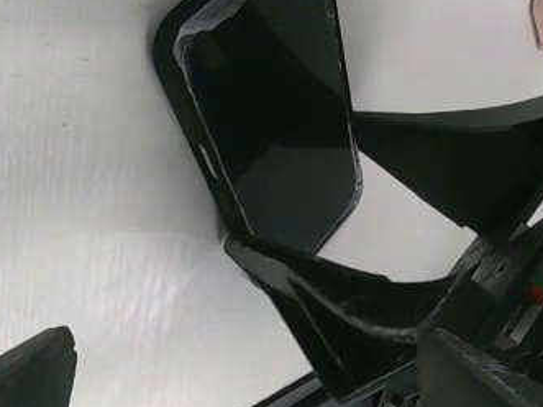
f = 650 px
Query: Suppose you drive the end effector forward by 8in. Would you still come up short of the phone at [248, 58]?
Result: No
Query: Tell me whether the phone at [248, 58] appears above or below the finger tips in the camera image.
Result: Above
